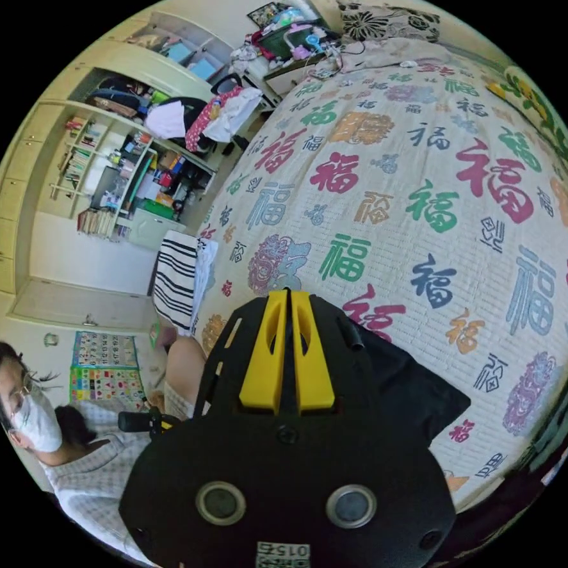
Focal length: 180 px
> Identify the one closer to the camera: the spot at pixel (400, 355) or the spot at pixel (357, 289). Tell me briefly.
I'd say the spot at pixel (400, 355).
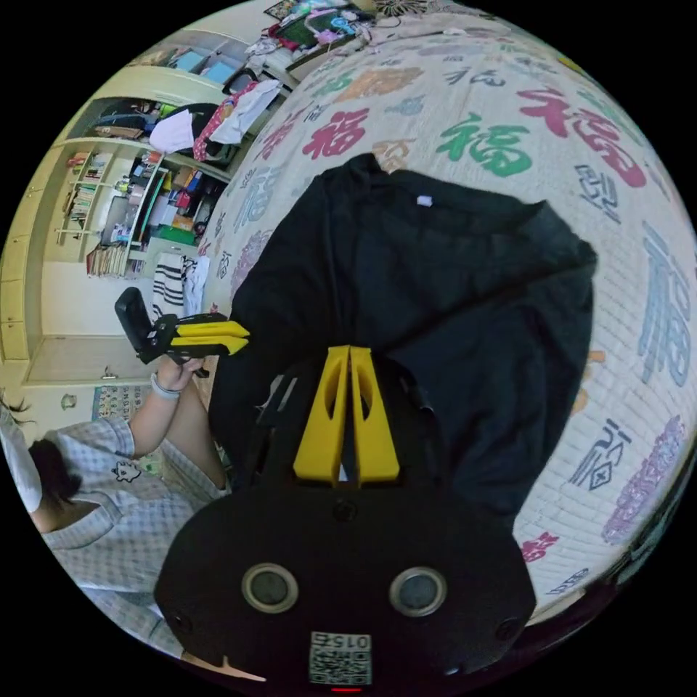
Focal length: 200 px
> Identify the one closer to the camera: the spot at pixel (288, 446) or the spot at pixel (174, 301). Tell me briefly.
I'd say the spot at pixel (288, 446).
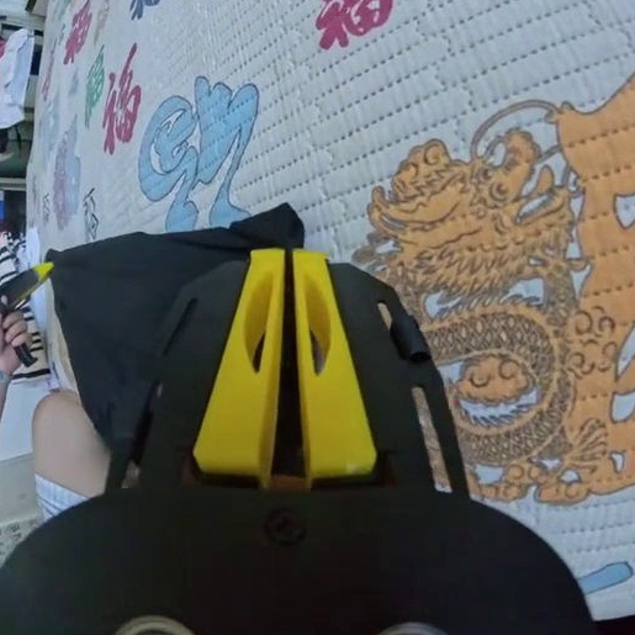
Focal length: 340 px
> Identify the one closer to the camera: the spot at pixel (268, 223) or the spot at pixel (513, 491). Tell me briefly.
I'd say the spot at pixel (513, 491).
